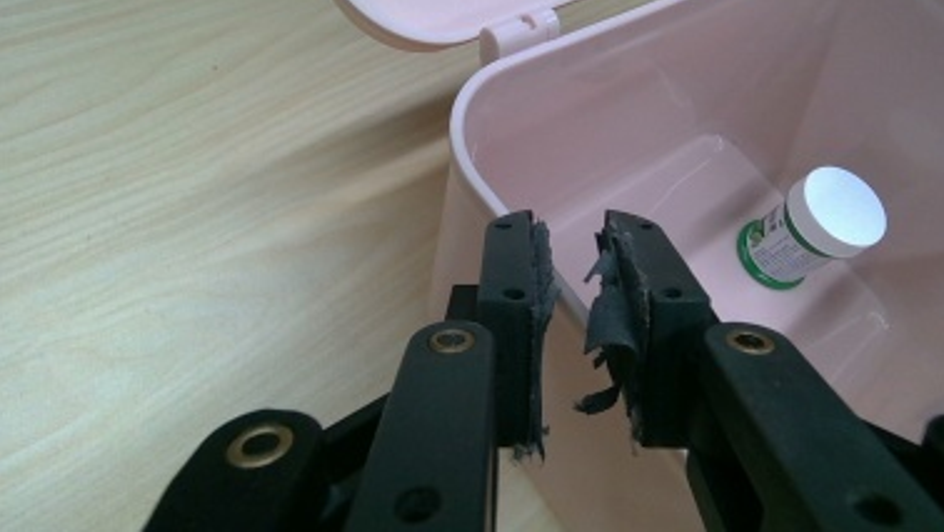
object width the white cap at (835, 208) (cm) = 3.8
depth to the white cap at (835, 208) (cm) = 23.3
